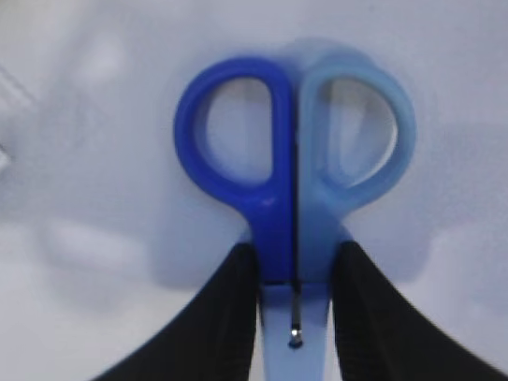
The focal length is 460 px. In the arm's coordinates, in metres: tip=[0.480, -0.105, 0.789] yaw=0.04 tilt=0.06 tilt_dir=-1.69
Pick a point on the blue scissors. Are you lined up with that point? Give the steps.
Blue scissors: pixel (293, 173)
Spot straight below the gripper: (292, 256)
Error right in the image: about 0.000 m
Error up in the image: about 0.027 m
Image right, in the arm's axes = (cos(yaw), sin(yaw)) = (cos(0.04), sin(0.04)) = (0.999, 0.040)
Image up, in the arm's axes = (-sin(yaw), cos(yaw)) = (-0.040, 0.999)
Move = error right * image right + error up * image up = 0.000 * (0.999, 0.040) + 0.027 * (-0.040, 0.999) = (-0.001, 0.027) m
New position = tip + move = (0.480, -0.105) + (-0.001, 0.027) = (0.479, -0.078) m
Distance to move = sqrt((-0.001)^2 + 0.027^2) = 0.027 m
Lined up (within 0.02 m)? 0.027 >= 0.02, so no
